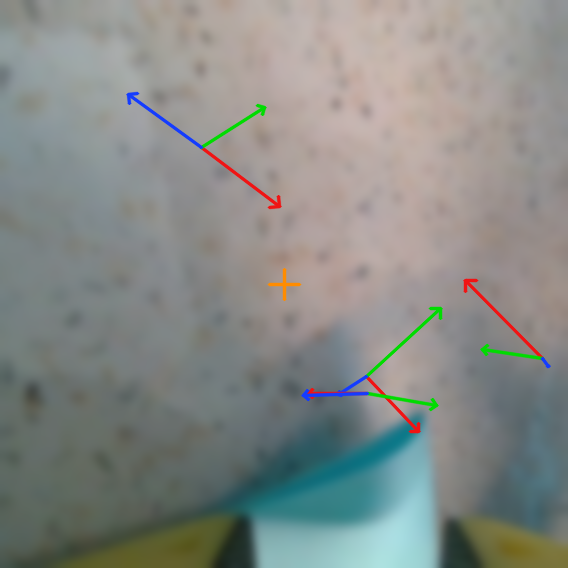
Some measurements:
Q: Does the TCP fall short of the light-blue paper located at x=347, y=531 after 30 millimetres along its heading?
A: no
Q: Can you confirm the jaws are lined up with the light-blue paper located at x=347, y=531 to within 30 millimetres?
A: yes
